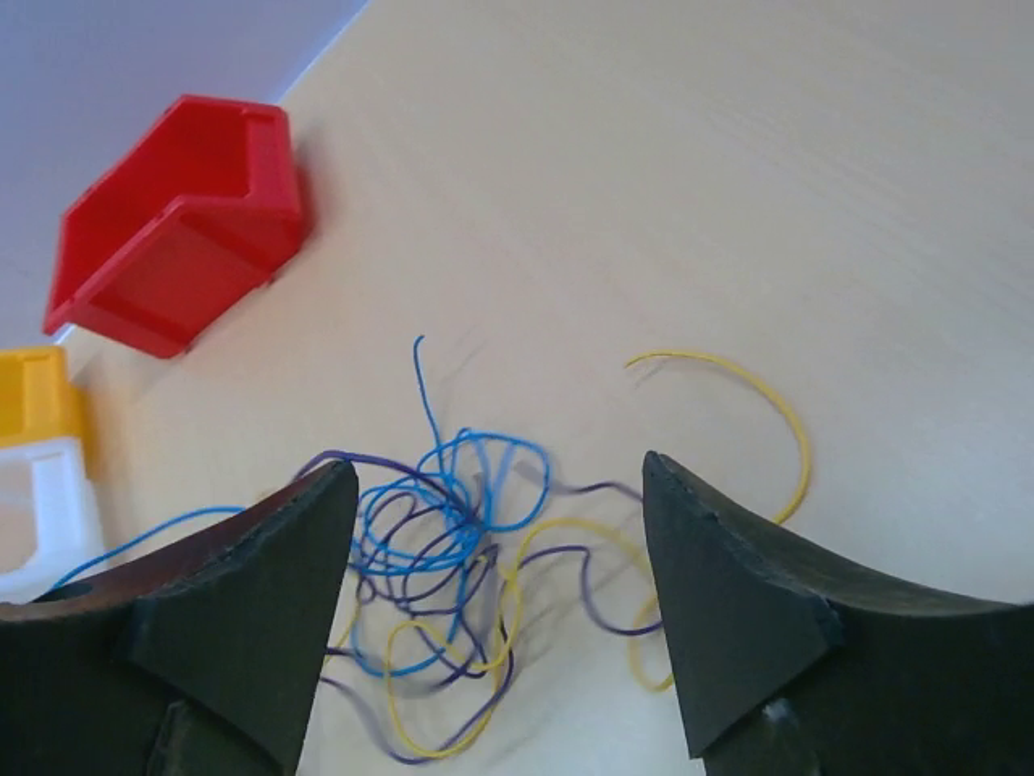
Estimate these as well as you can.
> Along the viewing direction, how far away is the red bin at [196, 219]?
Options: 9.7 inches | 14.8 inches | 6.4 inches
14.8 inches
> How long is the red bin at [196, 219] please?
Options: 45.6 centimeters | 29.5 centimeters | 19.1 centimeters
19.1 centimeters
